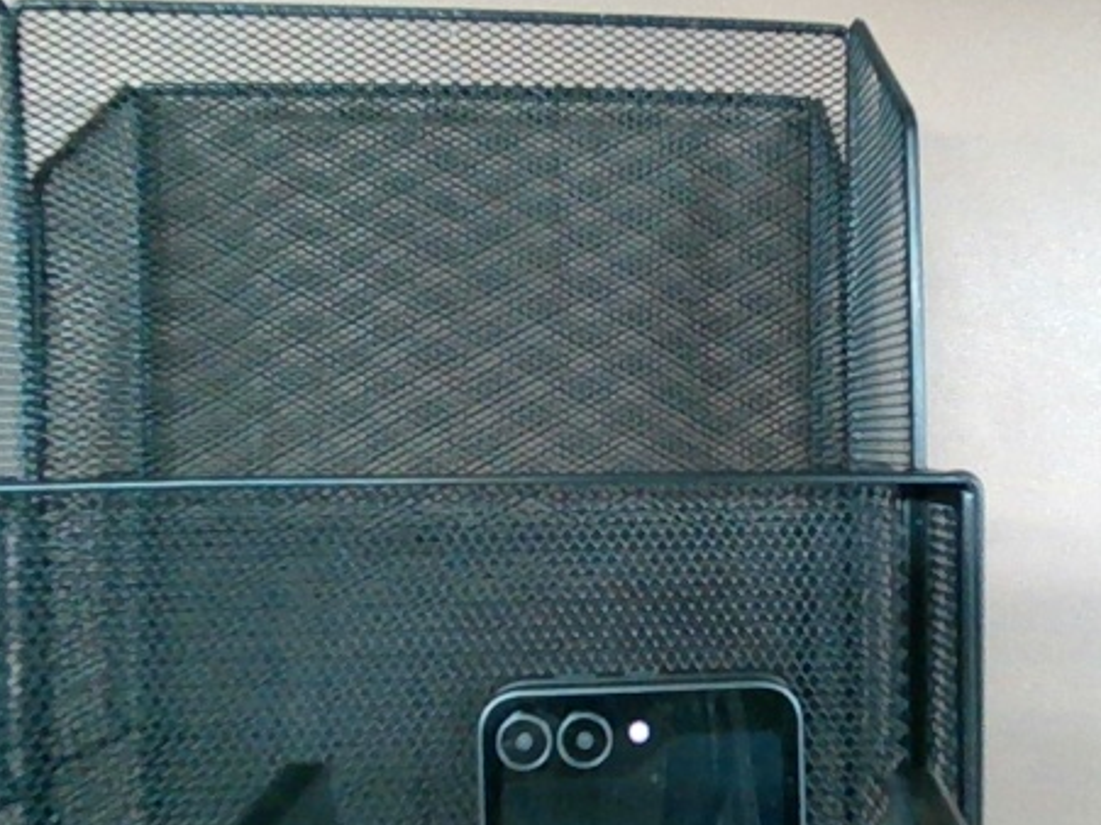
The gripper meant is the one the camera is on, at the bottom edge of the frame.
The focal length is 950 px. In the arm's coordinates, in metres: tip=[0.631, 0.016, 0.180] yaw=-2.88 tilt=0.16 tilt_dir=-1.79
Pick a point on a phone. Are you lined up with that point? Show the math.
Phone: at (640, 799)
Where the gripper would land: (617, 721)
Gap right in the picture: about 0.006 m
Gap up in the picture: about -0.018 m
Picture right, in the arm's axes = (cos(yaw), sin(yaw)) = (cos(-2.88), sin(-2.88)) = (-0.966, -0.259)
Picture up, in the arm's axes = (-sin(yaw), cos(yaw)) = (0.259, -0.966)
Move = gap right * picture right + gap up * picture up = 0.006 * (-0.966, -0.259) + (-0.018) * (0.259, -0.966) = (-0.010, 0.016) m
New position = tip + move = (0.631, 0.016) + (-0.010, 0.016) = (0.621, 0.032) m
Length of the move = sqrt((-0.010)^2 + 0.016^2) = 0.019 m
Lined up (within 0.02 m)? 0.019 < 0.02, so yes
